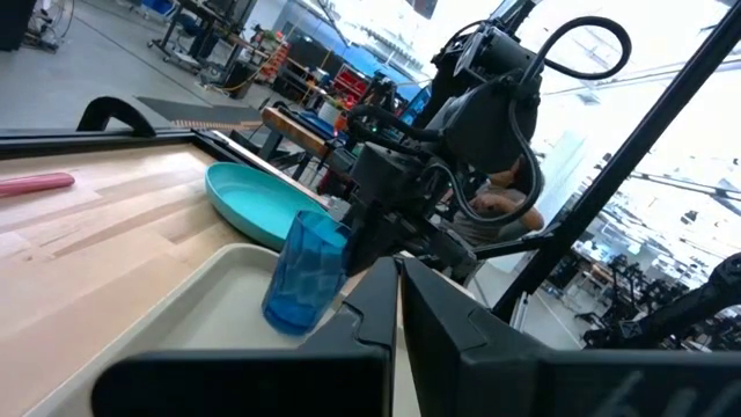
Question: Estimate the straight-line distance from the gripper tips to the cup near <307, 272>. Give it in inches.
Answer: ~10.3 in

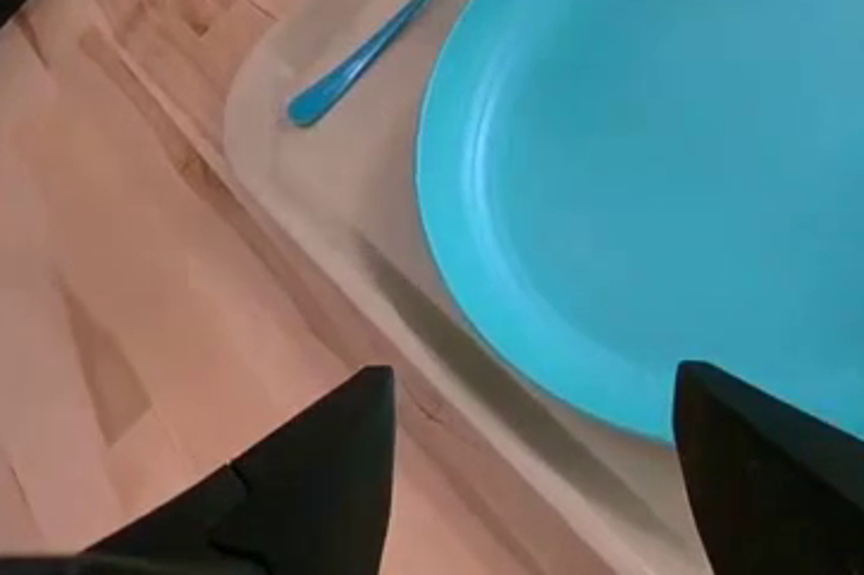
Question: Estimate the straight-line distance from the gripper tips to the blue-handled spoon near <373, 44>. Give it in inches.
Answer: ~12.6 in

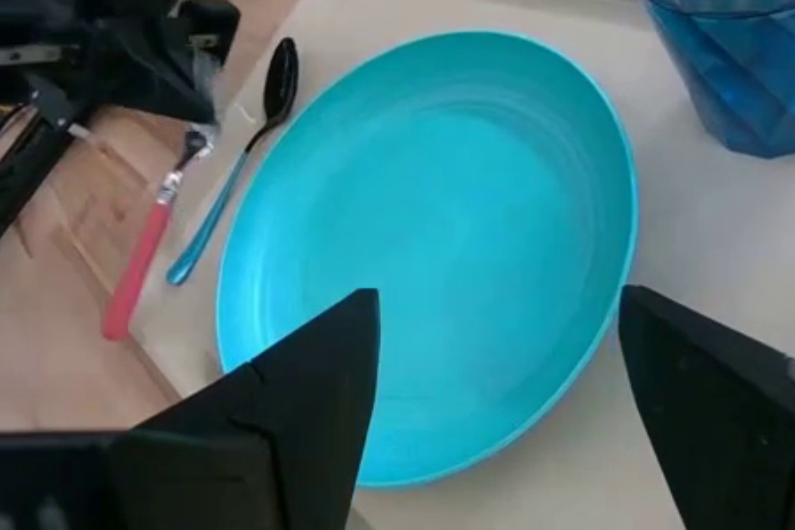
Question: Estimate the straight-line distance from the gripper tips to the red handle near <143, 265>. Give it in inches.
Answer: ~16.2 in

